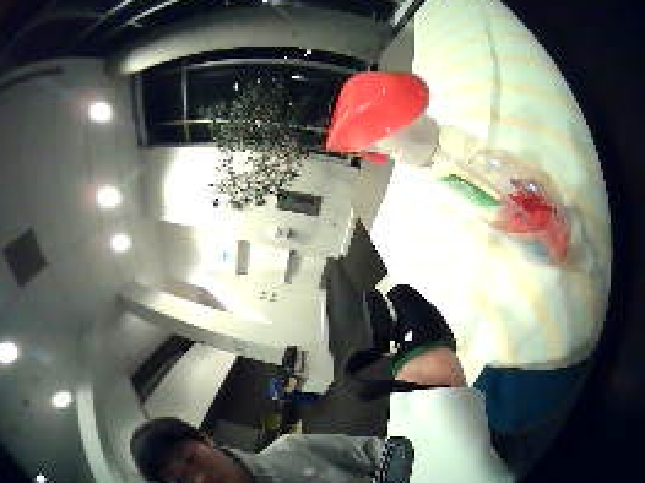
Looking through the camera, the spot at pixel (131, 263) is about two hundred forty-nine centimetres away.
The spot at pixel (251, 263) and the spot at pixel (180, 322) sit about one hundred seventy-two centimetres from each other.
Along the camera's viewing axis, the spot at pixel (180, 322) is two hundred thirty-seven centimetres out.
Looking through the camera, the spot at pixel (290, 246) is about three hundred thirty-four centimetres away.
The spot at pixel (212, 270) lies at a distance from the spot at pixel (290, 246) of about one hundred eighty-five centimetres.
